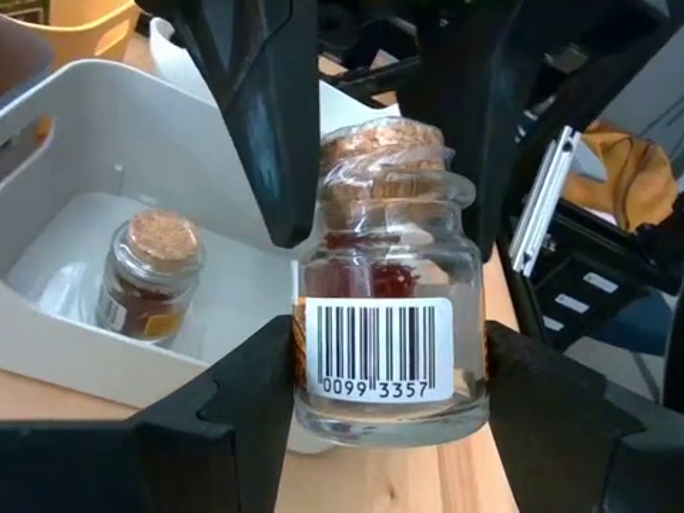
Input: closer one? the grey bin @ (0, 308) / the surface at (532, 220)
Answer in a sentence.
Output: That's the grey bin @ (0, 308).
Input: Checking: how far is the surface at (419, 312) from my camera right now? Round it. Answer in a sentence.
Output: It's roughly 8 cm from the lens.
